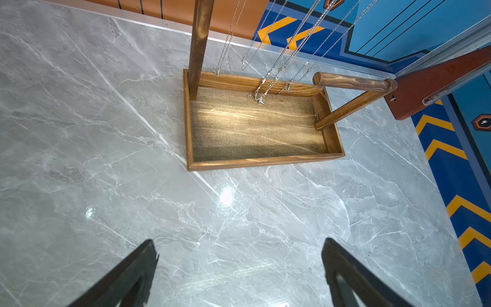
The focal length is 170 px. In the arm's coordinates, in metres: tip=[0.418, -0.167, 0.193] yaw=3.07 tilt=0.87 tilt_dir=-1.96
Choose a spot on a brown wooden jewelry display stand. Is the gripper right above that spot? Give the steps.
Brown wooden jewelry display stand: at (239, 133)
Going straight down, the gripper lands at: (197, 228)
Gap right in the picture ~ 0.062 m
Gap up in the picture ~ 0.149 m
Picture right, in the arm's axes = (cos(yaw), sin(yaw)) = (cos(3.07), sin(3.07)) = (-0.997, 0.072)
Picture up, in the arm's axes = (-sin(yaw), cos(yaw)) = (-0.072, -0.997)
Move = gap right * picture right + gap up * picture up = 0.062 * (-0.997, 0.072) + 0.149 * (-0.072, -0.997) = (-0.073, -0.144) m
Target = tip + move = (0.418, -0.167) + (-0.073, -0.144) = (0.345, -0.311) m
Length of the move = sqrt((-0.073)**2 + (-0.144)**2) = 0.161 m
Lined up (within 0.02 m)? 0.161 >= 0.02, so no
